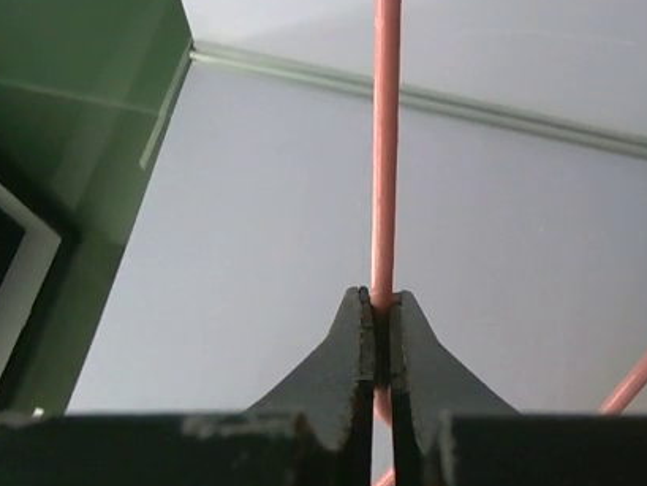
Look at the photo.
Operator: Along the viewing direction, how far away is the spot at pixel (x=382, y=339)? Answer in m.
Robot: ~0.116 m
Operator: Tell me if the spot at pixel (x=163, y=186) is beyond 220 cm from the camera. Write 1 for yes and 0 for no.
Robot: 0
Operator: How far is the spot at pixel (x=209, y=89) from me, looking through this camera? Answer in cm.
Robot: ~112.7 cm
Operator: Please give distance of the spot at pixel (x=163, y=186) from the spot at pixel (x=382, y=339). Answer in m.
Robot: ~0.993 m
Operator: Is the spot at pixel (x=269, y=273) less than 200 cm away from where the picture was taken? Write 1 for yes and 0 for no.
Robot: 1
